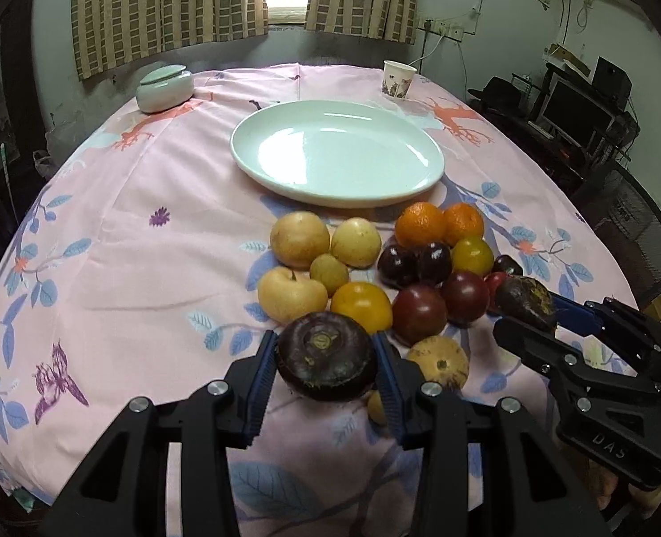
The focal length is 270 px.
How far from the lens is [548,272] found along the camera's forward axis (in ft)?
0.752

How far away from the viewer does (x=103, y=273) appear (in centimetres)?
18.7

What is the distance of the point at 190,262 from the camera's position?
20.5 cm

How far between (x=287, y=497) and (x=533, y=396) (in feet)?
0.564

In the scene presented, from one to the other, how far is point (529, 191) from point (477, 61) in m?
1.258

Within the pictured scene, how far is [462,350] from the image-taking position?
0.147m

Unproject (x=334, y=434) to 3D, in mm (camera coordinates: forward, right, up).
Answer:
(133, 3, -93)

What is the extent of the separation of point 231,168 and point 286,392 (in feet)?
0.831

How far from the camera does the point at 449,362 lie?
141 millimetres

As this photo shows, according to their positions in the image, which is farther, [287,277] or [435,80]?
[435,80]

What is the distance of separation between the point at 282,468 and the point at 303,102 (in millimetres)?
434

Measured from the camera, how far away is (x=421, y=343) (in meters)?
0.155

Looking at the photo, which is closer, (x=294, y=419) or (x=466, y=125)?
(x=294, y=419)

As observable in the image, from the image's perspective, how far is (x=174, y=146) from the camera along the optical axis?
32.3 cm

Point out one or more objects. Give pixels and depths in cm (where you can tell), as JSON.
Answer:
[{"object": "pink floral tablecloth", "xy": [115, 270], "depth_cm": 19.1}, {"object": "dark purple water chestnut", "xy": [327, 362]}, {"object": "pale green plate", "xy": [337, 152], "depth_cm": 32.0}]

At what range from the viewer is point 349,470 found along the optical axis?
0.380 ft

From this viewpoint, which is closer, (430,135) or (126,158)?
(126,158)

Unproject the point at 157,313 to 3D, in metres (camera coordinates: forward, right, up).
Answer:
(0.174, -0.130, -0.034)
